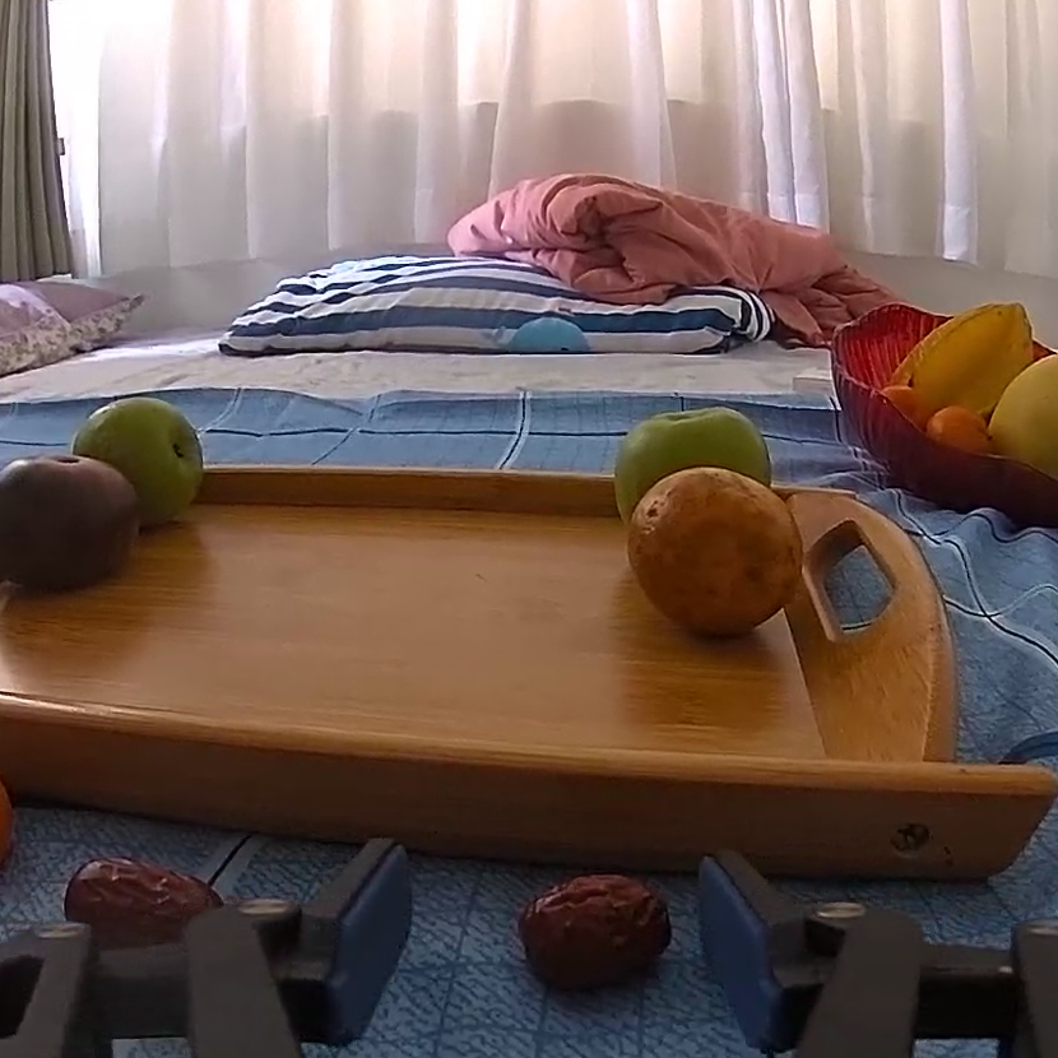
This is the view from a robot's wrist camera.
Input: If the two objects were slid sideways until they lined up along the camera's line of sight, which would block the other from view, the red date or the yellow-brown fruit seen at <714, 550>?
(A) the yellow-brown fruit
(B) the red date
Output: B
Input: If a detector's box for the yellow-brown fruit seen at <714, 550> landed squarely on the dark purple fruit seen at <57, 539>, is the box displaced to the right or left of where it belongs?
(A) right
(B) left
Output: B
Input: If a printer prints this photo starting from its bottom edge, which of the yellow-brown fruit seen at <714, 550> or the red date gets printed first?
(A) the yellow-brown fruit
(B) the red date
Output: B
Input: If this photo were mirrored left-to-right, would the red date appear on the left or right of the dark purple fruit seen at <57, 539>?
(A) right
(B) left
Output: B
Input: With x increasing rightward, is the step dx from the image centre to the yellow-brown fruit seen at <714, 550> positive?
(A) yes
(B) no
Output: A
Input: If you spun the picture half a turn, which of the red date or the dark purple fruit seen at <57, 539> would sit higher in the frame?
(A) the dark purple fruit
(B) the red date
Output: B
